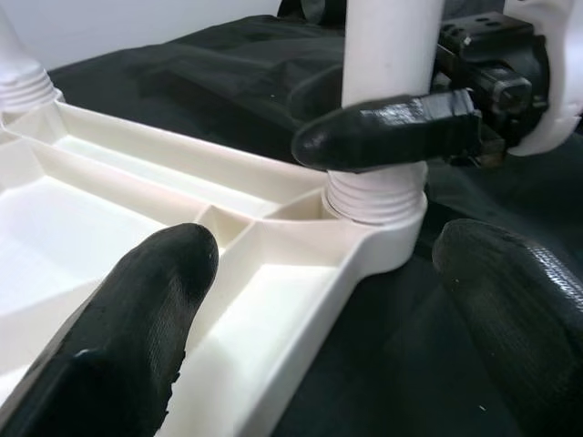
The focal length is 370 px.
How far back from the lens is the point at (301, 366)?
0.15 m
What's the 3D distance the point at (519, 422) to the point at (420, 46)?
0.12 m
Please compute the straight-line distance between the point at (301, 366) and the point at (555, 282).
0.10 m
